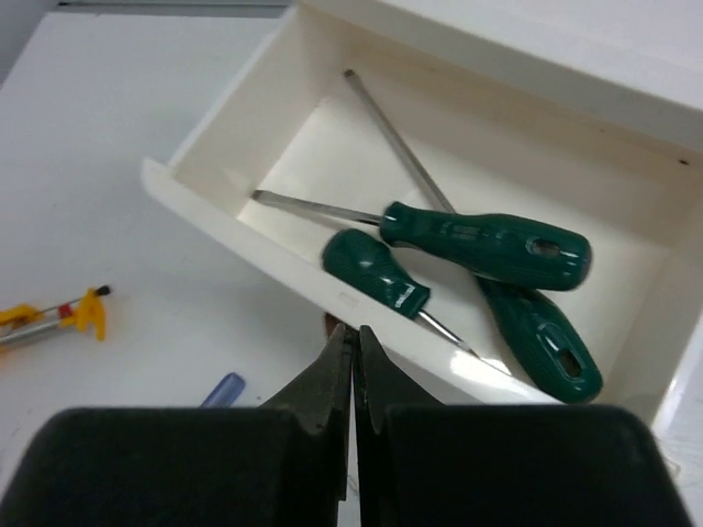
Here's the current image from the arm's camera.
How far apart are the spot at [131, 295] and the open drawer seen at [242, 236] in real space, point to point? Round it. Not visible? Then just say "skip". Answer: It comes to 30 cm.
So how far away from us is the spot at [381, 279] in this picture? Round it. Answer: The spot at [381, 279] sits about 22 cm away.
Determine whether the spot at [601, 69] or the spot at [387, 93] is closer to the camera. Answer: That would be the spot at [601, 69].
